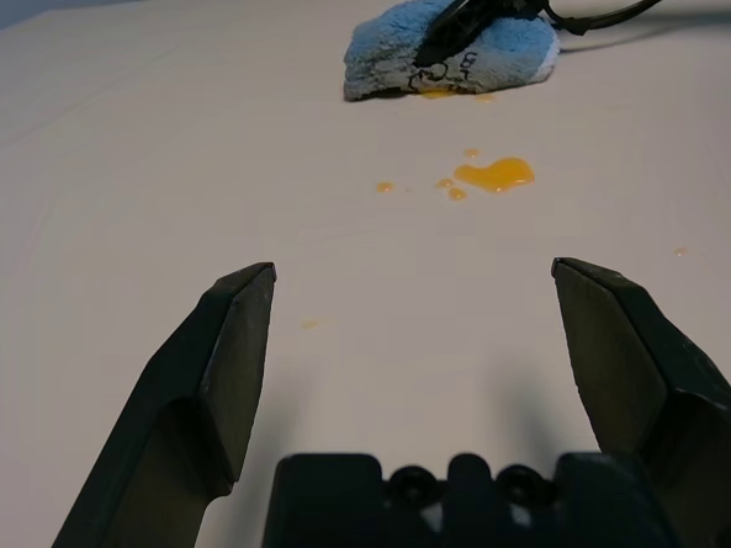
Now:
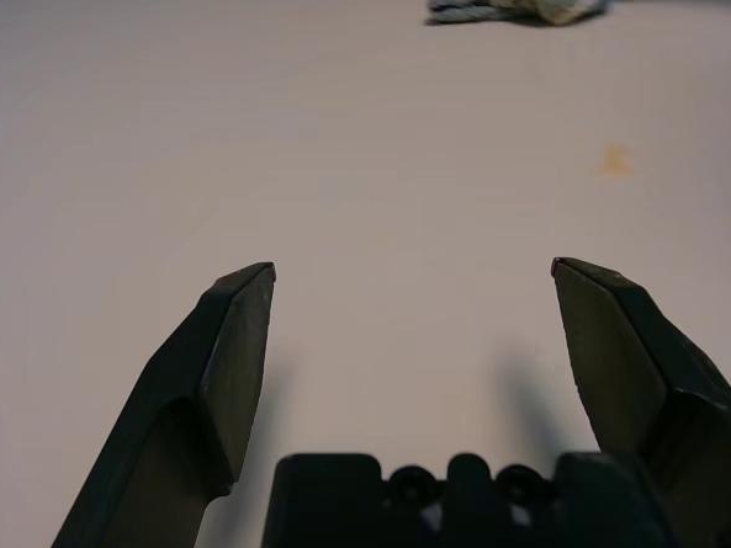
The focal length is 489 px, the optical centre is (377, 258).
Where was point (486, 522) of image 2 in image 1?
on the gripper
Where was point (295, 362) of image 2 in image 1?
hidden
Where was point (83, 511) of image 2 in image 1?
on the gripper
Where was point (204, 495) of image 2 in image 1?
on the gripper
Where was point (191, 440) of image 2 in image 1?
on the gripper
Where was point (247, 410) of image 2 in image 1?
on the gripper
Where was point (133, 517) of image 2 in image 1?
on the gripper
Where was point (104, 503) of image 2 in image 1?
on the gripper
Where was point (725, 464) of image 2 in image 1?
on the gripper
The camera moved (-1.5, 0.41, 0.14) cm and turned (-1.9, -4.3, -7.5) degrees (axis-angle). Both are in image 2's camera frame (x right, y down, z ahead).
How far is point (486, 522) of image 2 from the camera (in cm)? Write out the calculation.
Match in image 1: it moves with the camera, so can't triangulate
Depth by eye ~ 5.6 cm
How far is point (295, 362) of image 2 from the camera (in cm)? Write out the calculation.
Match in image 1: hidden, so can't triangulate
Depth by eye ~ 17.1 cm
